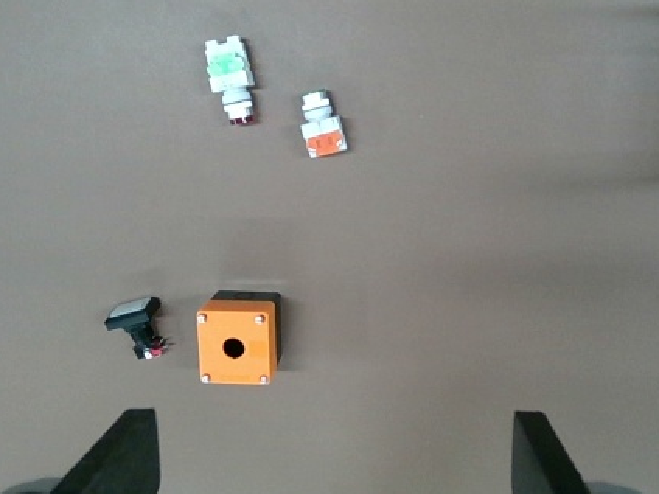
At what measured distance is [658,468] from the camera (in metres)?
0.662

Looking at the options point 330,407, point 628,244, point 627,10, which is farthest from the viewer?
point 330,407

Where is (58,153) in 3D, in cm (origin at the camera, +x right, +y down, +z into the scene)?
(-28.4, -10.0, 64.9)

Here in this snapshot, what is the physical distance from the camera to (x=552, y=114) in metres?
0.580

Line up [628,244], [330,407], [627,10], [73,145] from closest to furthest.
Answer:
[627,10], [628,244], [73,145], [330,407]

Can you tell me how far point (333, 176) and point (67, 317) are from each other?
340 mm

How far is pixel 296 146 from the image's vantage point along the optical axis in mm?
619

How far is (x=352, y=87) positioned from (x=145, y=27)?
0.216 metres

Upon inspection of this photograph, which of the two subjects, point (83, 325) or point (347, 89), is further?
point (83, 325)

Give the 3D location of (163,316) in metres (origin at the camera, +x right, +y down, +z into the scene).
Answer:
(-0.181, 0.075, 0.682)

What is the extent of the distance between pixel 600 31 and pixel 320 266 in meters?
0.367

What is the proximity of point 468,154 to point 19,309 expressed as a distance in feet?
1.715

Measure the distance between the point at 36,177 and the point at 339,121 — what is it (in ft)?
1.081

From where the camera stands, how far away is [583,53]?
563 millimetres

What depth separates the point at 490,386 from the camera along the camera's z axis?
0.660 metres

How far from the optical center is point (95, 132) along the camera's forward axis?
63.9 centimetres

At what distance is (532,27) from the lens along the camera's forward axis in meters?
0.563

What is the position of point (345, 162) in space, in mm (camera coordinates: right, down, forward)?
(17, -87, 617)

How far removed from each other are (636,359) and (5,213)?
70.1 centimetres

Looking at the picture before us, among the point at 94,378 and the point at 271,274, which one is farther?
the point at 94,378

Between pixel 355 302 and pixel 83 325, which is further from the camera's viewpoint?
pixel 83 325

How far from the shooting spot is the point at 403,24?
0.576 meters

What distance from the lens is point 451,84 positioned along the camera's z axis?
1.920 ft
